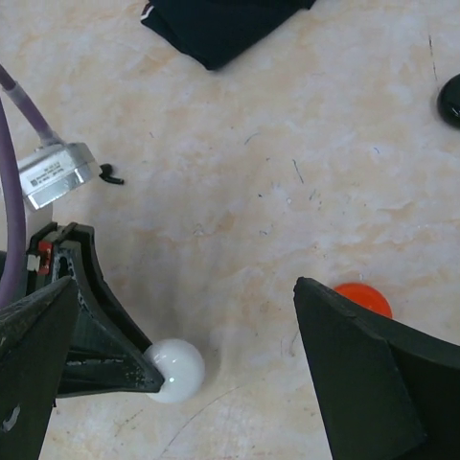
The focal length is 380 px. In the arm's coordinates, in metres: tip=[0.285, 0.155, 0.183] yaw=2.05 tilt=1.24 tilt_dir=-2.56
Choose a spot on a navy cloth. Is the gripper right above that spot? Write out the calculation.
Navy cloth: pixel (212, 31)
Going straight down, the gripper lands at: (253, 327)
Error right in the picture: about -0.018 m
Error up in the picture: about 0.273 m
Picture right, in the arm's axes = (cos(yaw), sin(yaw)) = (cos(2.05), sin(2.05)) = (-0.461, 0.887)
Picture up, in the arm's axes = (-sin(yaw), cos(yaw)) = (-0.887, -0.461)
Move = error right * picture right + error up * picture up = -0.018 * (-0.461, 0.887) + 0.273 * (-0.887, -0.461) = (-0.234, -0.142) m
Target = tip + move = (0.285, 0.155) + (-0.234, -0.142) = (0.051, 0.013) m
Distance to move = sqrt((-0.234)^2 + (-0.142)^2) = 0.274 m
Lined up (within 0.02 m)? 0.274 >= 0.02, so no
